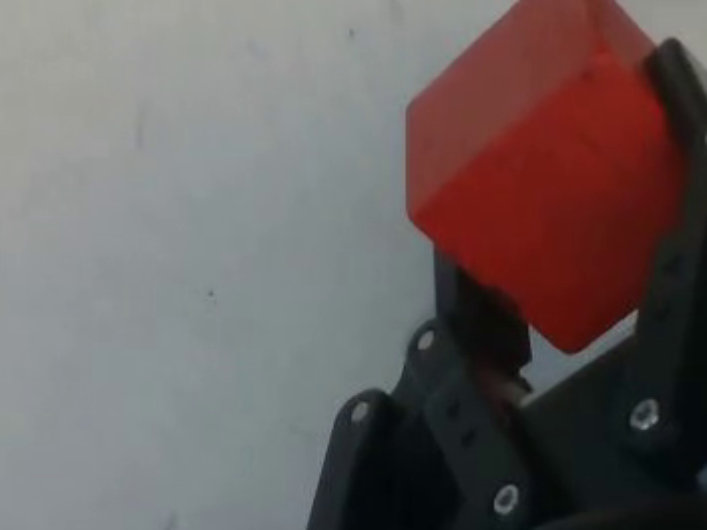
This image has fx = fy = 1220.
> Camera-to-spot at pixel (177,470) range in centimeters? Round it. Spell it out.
forty-nine centimetres
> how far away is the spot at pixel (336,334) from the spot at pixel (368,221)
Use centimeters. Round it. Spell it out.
five centimetres
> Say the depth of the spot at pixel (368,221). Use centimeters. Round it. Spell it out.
forty-two centimetres
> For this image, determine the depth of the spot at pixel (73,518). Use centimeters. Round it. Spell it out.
fifty-one centimetres
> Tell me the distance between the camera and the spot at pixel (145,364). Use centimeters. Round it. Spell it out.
forty-seven centimetres
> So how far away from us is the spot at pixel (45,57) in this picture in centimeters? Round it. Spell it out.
forty-two centimetres
